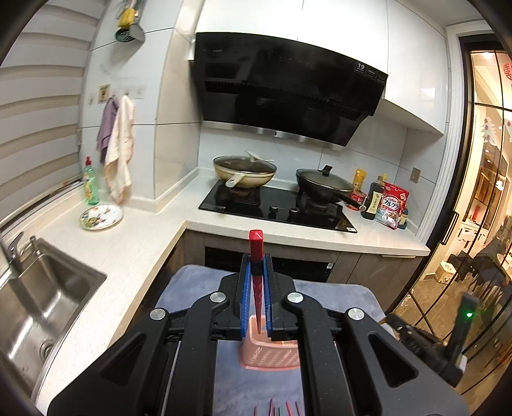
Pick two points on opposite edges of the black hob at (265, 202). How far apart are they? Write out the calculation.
Physical size: about 72.1 cm
Opposite edges: (208, 194), (344, 214)
Size in the image = sqrt((344 - 208)^2 + (214 - 194)^2) = 137 px
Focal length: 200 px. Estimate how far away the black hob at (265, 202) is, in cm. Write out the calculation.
Distance = focal length * physical size / size in the image = 200 * 72.1 / 137 = 105.3 cm
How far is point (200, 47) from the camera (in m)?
0.627
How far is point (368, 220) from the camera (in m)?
1.052
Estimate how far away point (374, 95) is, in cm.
69.6
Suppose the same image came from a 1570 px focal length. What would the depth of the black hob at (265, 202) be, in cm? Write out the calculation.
Distance = focal length * physical size / size in the image = 1570 * 72.1 / 137 = 826.3 cm
